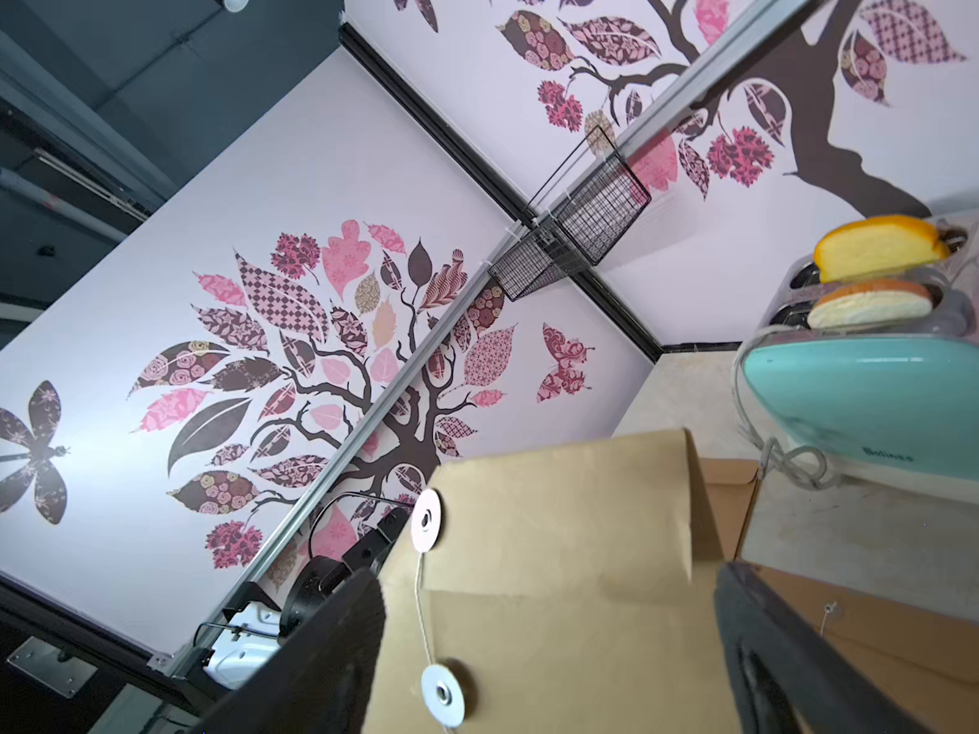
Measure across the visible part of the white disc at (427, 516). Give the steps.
Physical size ≈ 2.6 cm
Edge pixels: (416, 548), (436, 492)
Size in the image = √((436 − 416)² + (548 − 492)²) = 59 px
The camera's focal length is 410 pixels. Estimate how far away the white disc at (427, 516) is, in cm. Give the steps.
Distance from the camera = focal length × physical size ÷ size in the image = 410 × 2.6 ÷ 59 = 18.1 cm
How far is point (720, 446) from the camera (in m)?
0.671
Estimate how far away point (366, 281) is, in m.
0.841
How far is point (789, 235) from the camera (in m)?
0.587
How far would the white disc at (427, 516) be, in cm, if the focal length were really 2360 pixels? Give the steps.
Distance from the camera = focal length × physical size ÷ size in the image = 2360 × 2.6 ÷ 59 = 104.0 cm
